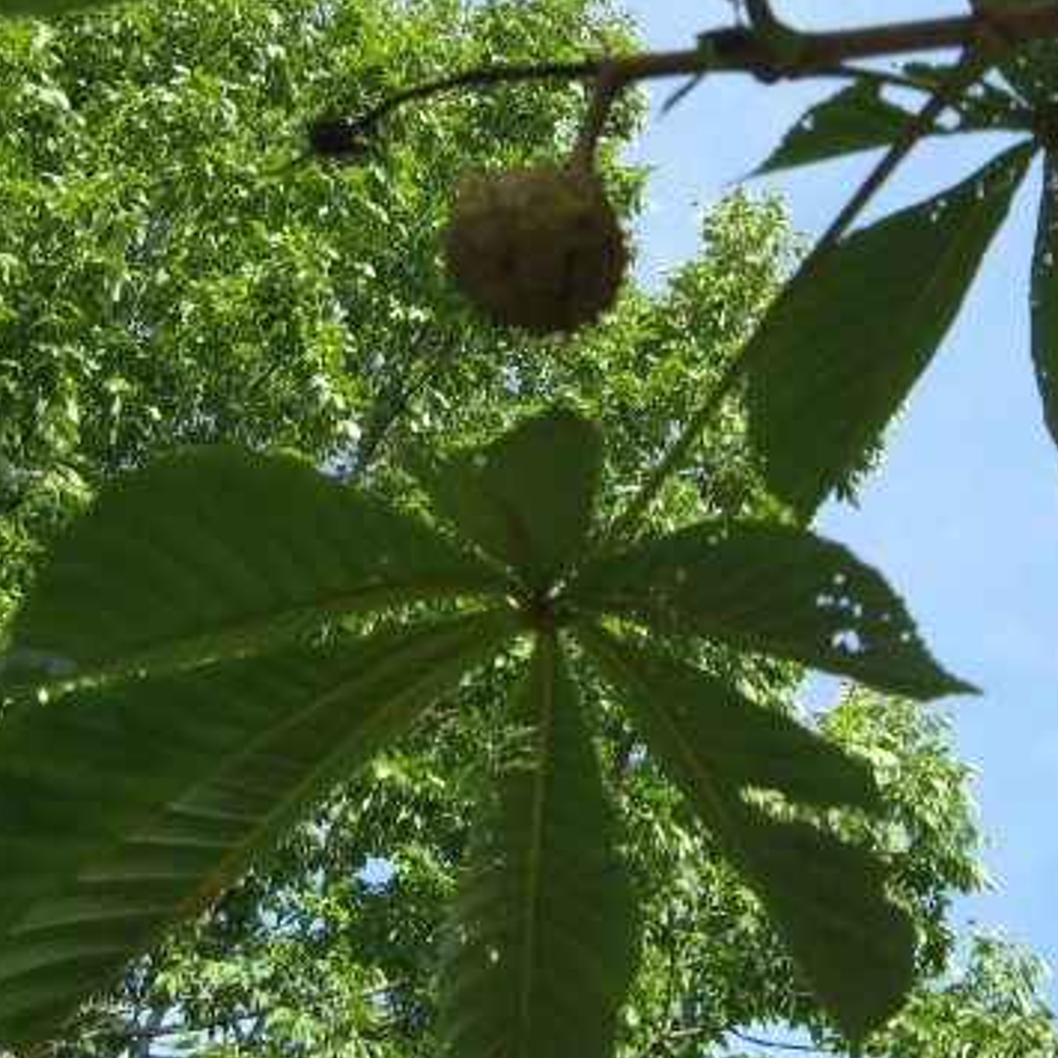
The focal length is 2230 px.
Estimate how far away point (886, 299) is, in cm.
64.8
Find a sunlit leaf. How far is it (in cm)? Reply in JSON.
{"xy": [105, 827], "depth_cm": 53.9}
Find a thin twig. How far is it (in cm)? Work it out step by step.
Position in the image: (764, 326)
Edge pixels: (567, 594), (973, 34)
Size in pixels = sqrt((973 - 567)**2 + (594 - 34)**2) = 692 px
Physical size ~ 17.5 cm
Depth = focal length * physical size / size in pixels = 2230 * 17.5 / 692 = 56.4 cm
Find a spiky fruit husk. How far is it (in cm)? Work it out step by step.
Position in the image: (537, 248)
Edge pixels: (445, 227), (627, 269)
Size in pixels = sqrt((627 - 445)**2 + (269 - 227)**2) = 187 px
Physical size ~ 4.1 cm
Depth = focal length * physical size / size in pixels = 2230 * 4.1 / 187 = 48.9 cm
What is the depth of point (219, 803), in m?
0.57
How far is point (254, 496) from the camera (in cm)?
54.7
